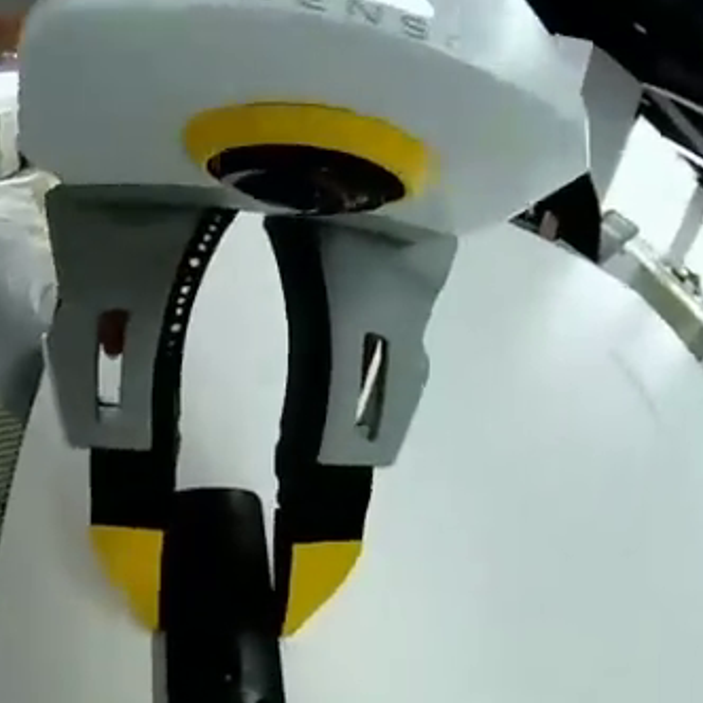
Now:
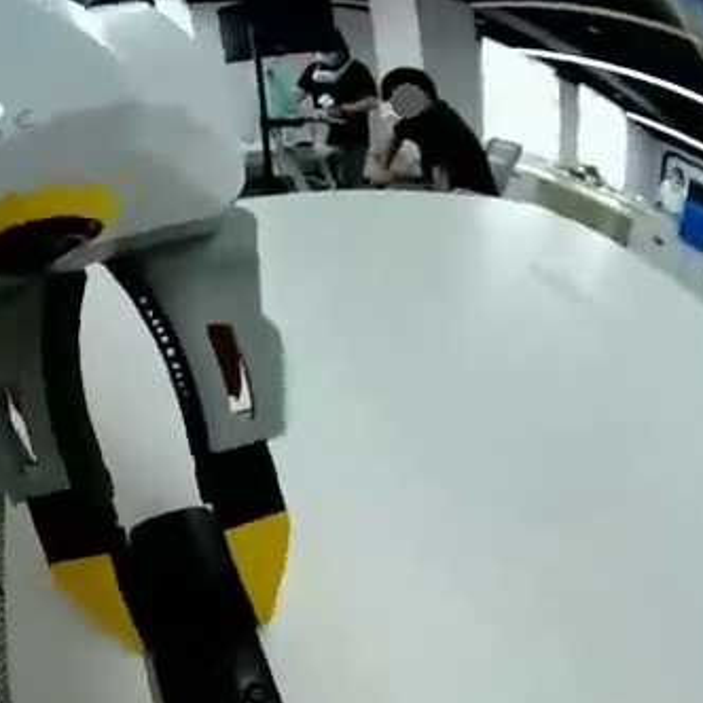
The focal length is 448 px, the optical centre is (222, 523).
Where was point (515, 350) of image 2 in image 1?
[584, 434]
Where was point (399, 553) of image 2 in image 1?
[427, 607]
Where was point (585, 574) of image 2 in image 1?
[579, 685]
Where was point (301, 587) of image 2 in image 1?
[327, 612]
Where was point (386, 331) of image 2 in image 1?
[472, 366]
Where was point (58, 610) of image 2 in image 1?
[65, 554]
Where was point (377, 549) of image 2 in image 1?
[409, 596]
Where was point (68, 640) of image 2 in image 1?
[70, 592]
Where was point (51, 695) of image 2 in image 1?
[37, 647]
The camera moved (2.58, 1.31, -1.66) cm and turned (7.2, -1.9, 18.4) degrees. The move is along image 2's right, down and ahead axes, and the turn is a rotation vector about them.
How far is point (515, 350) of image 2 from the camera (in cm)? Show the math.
Same point in image 1: (584, 434)
Lens distortion: too large to triangulate
Depth ≈ 26.7 cm
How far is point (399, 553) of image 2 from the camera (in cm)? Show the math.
Same point in image 1: (427, 607)
Lens distortion: too large to triangulate
Depth ≈ 17.9 cm
